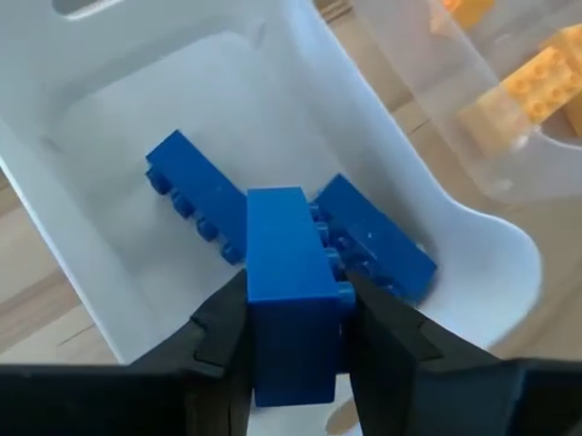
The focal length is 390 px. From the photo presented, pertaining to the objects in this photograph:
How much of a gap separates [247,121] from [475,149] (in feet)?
0.431

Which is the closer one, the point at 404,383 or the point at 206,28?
the point at 404,383

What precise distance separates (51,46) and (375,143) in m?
0.149

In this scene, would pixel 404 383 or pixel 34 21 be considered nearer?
pixel 404 383

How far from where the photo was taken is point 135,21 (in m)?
0.179

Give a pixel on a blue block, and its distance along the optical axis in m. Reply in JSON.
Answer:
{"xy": [289, 285], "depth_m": 0.089}

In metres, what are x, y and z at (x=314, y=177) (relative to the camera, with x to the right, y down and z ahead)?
(0.012, -0.022, 0.214)

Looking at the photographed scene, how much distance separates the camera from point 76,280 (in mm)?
108

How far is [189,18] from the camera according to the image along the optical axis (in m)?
0.199

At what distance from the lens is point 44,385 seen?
0.033 meters

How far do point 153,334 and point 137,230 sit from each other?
0.051m

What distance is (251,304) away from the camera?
0.272 ft

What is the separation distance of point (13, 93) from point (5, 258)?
7.7 cm

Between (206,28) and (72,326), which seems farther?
(206,28)

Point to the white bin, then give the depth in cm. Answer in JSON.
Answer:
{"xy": [443, 262], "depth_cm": 19.0}

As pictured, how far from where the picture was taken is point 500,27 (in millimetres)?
257

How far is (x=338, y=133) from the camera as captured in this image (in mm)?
209

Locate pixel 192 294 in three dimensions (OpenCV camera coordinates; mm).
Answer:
(-49, 38, 190)

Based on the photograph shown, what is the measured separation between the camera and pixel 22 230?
18.1 centimetres
